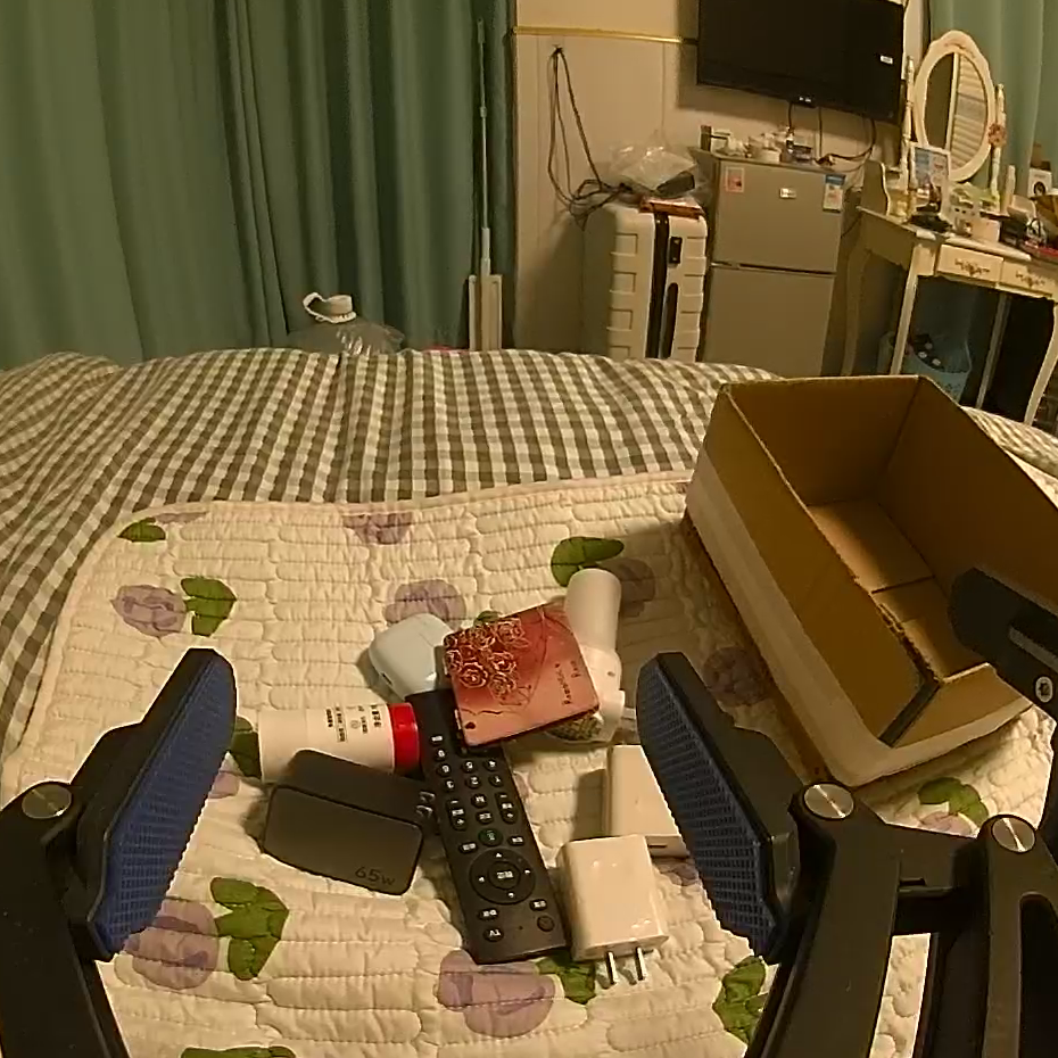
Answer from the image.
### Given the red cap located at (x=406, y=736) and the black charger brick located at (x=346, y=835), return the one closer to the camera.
The black charger brick, it seems.

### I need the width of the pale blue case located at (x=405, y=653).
Roughly 3.8 cm.

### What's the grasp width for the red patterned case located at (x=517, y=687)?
Just about 6.4 cm.

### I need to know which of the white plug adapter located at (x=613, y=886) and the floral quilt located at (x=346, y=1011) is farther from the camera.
The white plug adapter is further.

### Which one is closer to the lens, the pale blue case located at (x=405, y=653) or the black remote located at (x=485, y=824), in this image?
Should be the black remote.

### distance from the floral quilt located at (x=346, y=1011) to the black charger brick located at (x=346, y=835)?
My estimate is 7.4 cm.

